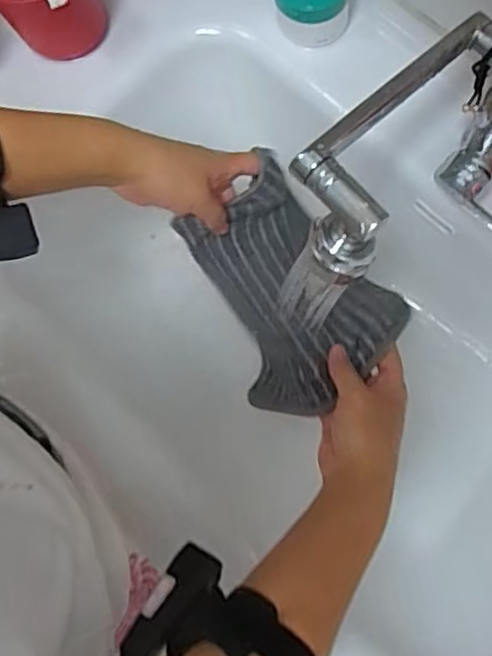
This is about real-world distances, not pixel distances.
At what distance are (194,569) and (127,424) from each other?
184 millimetres

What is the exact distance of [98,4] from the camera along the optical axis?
0.588 meters

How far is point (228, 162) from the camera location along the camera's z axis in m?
0.520

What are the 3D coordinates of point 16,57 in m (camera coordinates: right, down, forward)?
(-0.218, -0.263, 0.639)

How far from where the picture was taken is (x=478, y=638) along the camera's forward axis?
21.58 inches

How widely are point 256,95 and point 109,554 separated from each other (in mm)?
412

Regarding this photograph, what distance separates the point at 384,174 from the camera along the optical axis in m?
0.592

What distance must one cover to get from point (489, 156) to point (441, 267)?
0.506ft

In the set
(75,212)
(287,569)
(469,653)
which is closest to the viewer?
(287,569)

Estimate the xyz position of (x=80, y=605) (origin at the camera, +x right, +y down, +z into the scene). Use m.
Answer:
(-0.090, 0.153, 0.421)

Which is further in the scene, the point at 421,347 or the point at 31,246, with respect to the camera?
the point at 421,347

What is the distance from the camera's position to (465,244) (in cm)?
62.0

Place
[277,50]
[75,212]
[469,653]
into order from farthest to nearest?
[75,212]
[277,50]
[469,653]

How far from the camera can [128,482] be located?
1.875 ft

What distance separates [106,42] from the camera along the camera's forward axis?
2.101 ft

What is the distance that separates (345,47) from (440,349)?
1.021 feet

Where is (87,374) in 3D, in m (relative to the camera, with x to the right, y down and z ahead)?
(-0.135, 0.036, 0.621)

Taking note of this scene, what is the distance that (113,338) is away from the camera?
25.25 inches

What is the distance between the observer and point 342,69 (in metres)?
0.595

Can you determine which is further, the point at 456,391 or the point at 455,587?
the point at 456,391

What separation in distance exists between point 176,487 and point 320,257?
0.795ft

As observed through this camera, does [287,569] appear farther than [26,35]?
No

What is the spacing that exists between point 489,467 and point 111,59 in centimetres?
53.5
